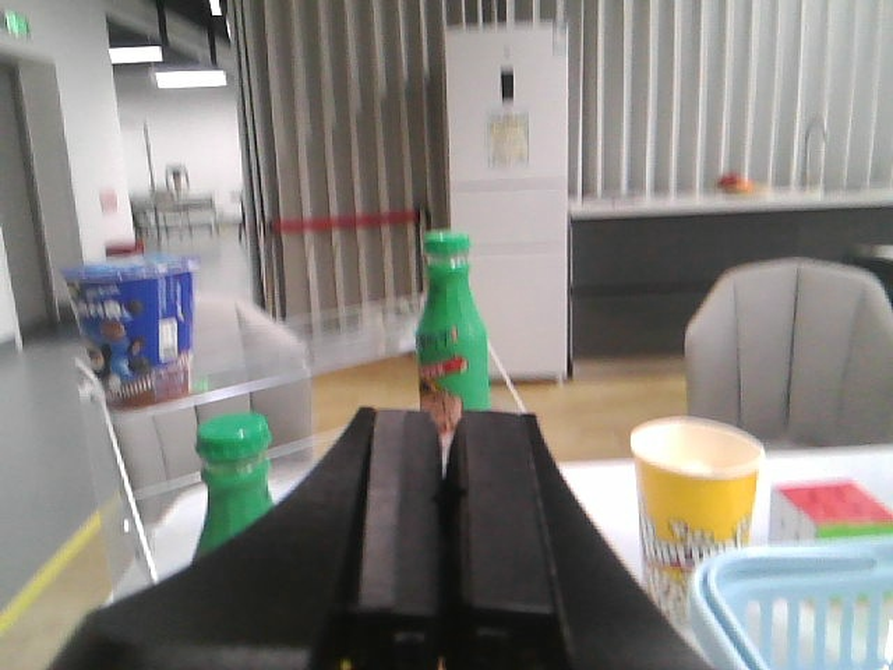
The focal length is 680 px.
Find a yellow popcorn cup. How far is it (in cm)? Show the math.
Position in the image: (717, 475)
Edges: (640, 525), (751, 514)
Apparent size = sqrt((751 - 640)^2 + (525 - 514)^2) = 112 px
True size ≈ 10.0 cm
Distance from the camera = focal length * true size / apparent size = 680 * 10.0 / 112 = 60.7 cm
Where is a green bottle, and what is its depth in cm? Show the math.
Position in the image: (233, 440)
Edges: (206, 484), (266, 485)
Apparent size = sqrt((266 - 206)^2 + (485 - 484)^2) = 60 px
True size ≈ 3.5 cm
Distance from the camera = focal length * true size / apparent size = 680 * 3.5 / 60 = 39.7 cm
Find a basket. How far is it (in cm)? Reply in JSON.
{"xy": [807, 606], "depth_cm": 47.0}
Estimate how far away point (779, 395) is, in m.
1.78
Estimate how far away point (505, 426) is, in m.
0.11
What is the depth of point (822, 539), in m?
0.67
